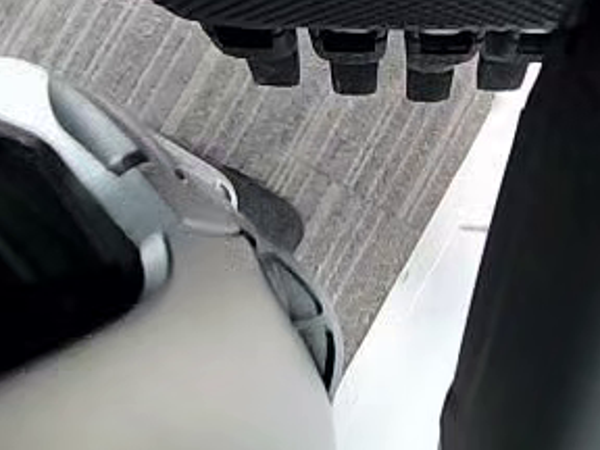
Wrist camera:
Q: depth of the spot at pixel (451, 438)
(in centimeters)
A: 7.9
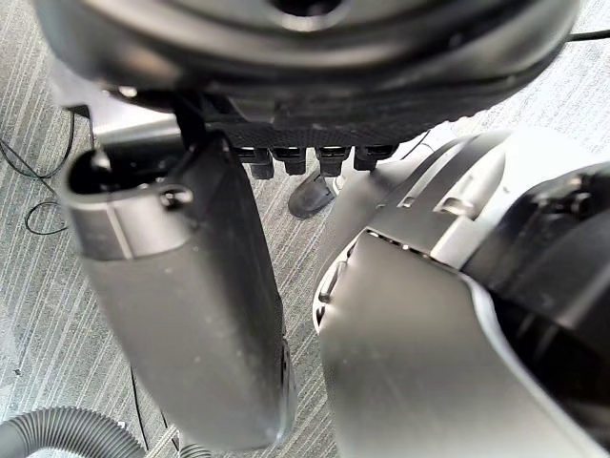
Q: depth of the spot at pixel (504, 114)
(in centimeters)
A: 52.9
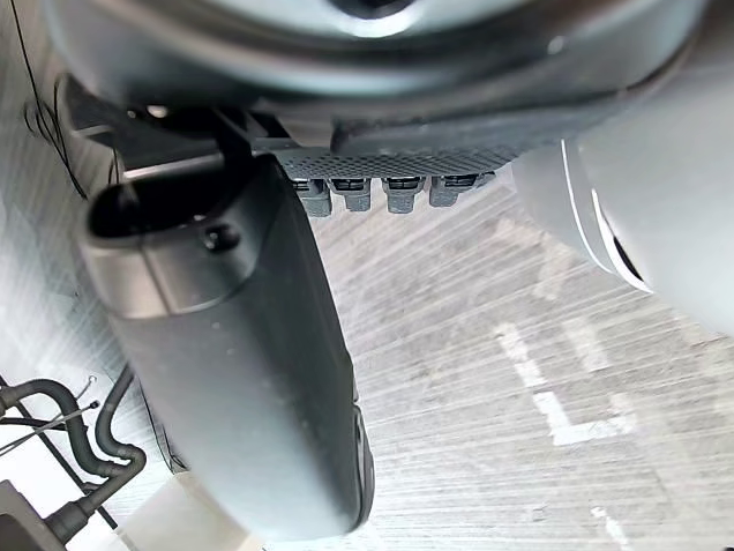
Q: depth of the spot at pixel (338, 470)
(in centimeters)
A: 8.0
